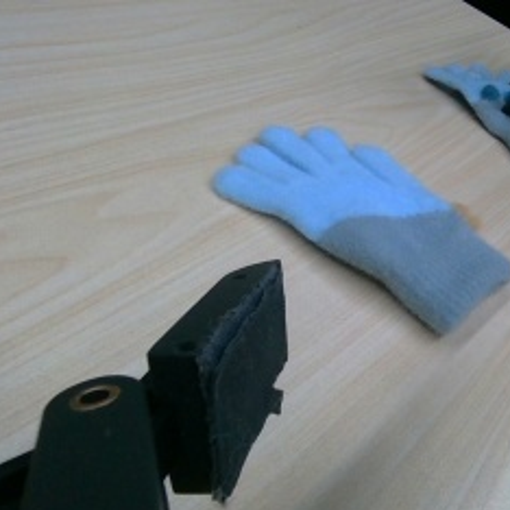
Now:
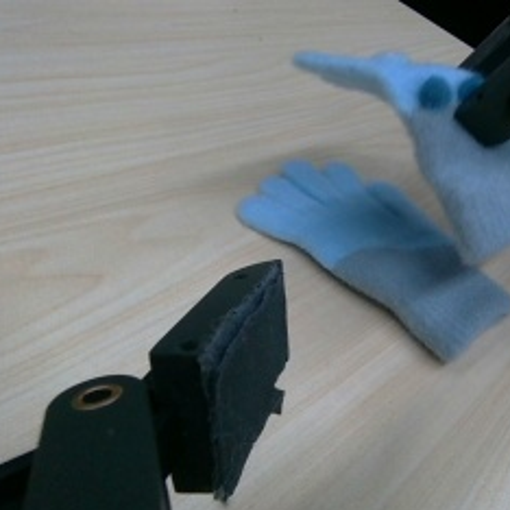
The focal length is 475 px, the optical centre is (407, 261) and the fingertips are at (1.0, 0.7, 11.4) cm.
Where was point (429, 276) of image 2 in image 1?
[422, 244]
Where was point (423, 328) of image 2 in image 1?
[417, 299]
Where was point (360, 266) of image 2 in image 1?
[347, 237]
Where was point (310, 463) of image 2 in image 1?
[298, 448]
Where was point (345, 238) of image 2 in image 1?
[330, 207]
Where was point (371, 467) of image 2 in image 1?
[364, 449]
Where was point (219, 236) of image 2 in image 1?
[193, 211]
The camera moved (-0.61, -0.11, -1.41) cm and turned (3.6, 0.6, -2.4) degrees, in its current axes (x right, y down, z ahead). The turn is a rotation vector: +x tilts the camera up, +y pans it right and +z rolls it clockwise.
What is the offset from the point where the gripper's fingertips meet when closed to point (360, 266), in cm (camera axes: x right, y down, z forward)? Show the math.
Match in image 1: (347, 237)
Lens distortion: small
Without the rotation = (347, 237) rotated by (-3.6, -0.6, 2.4) degrees = (342, 264)
Disparity in x = 342 - 360 = -18 px
Pixels from centre = 342 - 407 = -65 px
Depth = (focal length * move right - pixels from centre * move ahead) / disparity = (475 * (-0.61) - (-65) * (-1.41)) / (-18) = (-289.75 - 91.65) / (-18) = -381.4 / (-18) = 21.2 cm
Right of the camera = (x - centre x) * depth / focal length = (360 - 407) * 21.2 / 475 = -2.1 cm
Down from the camera = (y - centre y) * depth / focal length = (266 - 261) * 21.2 / 475 = 0.2 cm
Offset = (right, down, depth) - fingertips = (-2.1, 0.2, 21.2) - (1.0, 0.7, 11.4) = (-3.1, -0.5, 9.8) cm
Is that point where the fingertips would close? no
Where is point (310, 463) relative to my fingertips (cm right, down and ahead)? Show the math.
Match in image 1: (298, 448)
Lens distortion: small
Without the rotation = (298, 448) rotated by (-3.6, -0.6, 2.4) degrees = (281, 479)
Disparity in x = 281 - 310 = -29 px
Pixels from centre = 281 - 407 = -126 px
Depth = (focal length * move right - pixels from centre * move ahead) / disparity = (475 * (-0.61) - (-126) * (-1.41)) / (-29) = (-289.75 - 177.66) / (-29) = -467.41 / (-29) = 16.1 cm
Right of the camera = (x - centre x) * depth / focal length = (310 - 407) * 16.1 / 475 = -3.3 cm
Down from the camera = (y - centre y) * depth / focal length = (463 - 261) * 16.1 / 475 = 6.8 cm
Offset = (right, down, depth) - fingertips = (-3.3, 6.8, 16.1) - (1.0, 0.7, 11.4) = (-4.3, 6.1, 4.7) cm
Is that point where the fingertips would close? no
